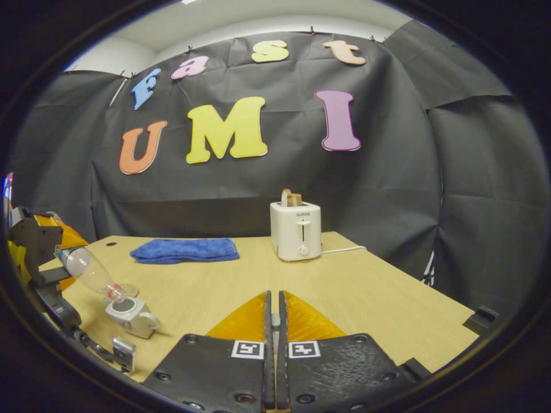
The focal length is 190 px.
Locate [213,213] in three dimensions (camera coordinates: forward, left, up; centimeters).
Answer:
(71.3, 25.2, -3.0)

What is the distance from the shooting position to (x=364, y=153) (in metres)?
0.61

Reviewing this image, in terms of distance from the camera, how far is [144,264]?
43.1 cm

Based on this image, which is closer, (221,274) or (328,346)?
(328,346)

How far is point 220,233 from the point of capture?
2.400 ft

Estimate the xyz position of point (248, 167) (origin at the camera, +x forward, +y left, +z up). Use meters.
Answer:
(0.700, 0.104, 0.175)

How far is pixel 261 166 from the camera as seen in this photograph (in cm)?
69.3

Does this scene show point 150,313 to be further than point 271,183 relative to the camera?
No

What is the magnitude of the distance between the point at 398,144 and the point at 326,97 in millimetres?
345

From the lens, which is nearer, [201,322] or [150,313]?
[150,313]

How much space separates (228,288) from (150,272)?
0.806 feet

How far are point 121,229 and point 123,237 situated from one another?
92 mm

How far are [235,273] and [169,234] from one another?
0.48 m

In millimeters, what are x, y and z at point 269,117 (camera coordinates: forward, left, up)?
(666, 25, 411)

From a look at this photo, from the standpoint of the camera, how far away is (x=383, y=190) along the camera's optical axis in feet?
2.01

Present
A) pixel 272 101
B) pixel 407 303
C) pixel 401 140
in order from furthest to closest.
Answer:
pixel 272 101 > pixel 401 140 > pixel 407 303

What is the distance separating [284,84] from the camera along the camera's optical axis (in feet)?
2.13

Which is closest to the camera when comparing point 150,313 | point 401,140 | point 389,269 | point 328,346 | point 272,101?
point 328,346

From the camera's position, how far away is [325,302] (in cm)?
28.8

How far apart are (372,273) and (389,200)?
374 mm

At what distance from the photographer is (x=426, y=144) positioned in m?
0.51

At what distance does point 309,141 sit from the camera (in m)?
0.64

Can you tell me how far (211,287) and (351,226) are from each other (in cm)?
56.9
